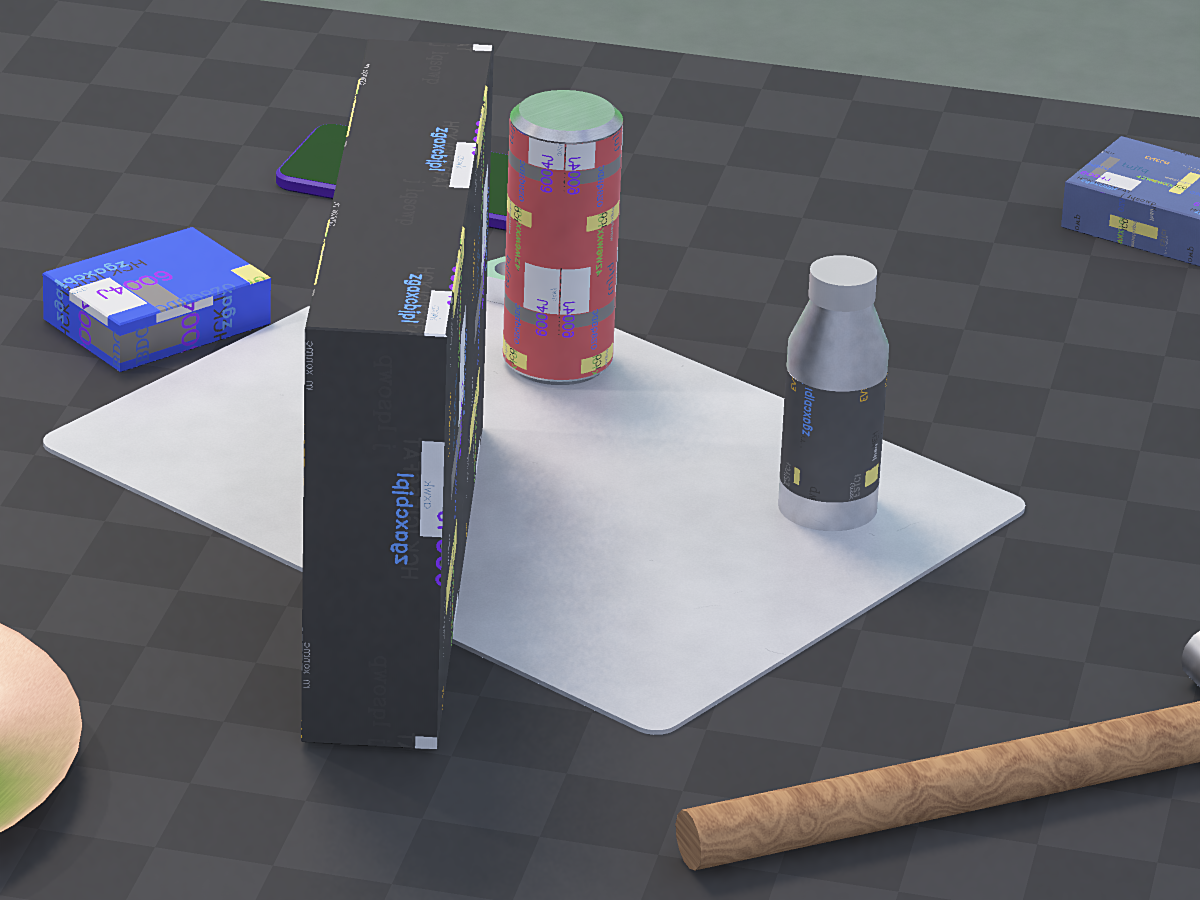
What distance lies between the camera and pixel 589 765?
2070mm

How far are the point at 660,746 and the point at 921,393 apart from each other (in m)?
0.348

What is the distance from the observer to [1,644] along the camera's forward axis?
210.4 centimetres

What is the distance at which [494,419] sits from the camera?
7.632 ft

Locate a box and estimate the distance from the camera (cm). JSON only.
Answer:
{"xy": [156, 299], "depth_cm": 236.8}

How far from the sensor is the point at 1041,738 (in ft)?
6.737

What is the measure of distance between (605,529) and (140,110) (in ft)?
1.634

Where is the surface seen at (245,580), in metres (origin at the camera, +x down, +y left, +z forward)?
(0.058, 0.157, 2.192)

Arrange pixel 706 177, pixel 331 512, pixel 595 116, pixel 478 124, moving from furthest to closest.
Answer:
1. pixel 706 177
2. pixel 595 116
3. pixel 478 124
4. pixel 331 512

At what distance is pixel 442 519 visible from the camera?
201.7 cm

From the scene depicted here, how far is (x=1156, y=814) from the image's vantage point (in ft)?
6.735

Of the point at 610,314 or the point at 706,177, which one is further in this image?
the point at 706,177

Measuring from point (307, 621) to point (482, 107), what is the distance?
0.262 metres

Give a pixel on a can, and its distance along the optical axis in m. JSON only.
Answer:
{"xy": [562, 236], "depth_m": 2.315}

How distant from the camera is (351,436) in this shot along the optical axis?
200.0cm

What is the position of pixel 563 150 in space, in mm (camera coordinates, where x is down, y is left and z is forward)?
(-139, 17, 2294)

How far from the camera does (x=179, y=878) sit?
1985mm

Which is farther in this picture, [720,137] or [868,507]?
[720,137]

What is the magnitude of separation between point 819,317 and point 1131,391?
0.777ft
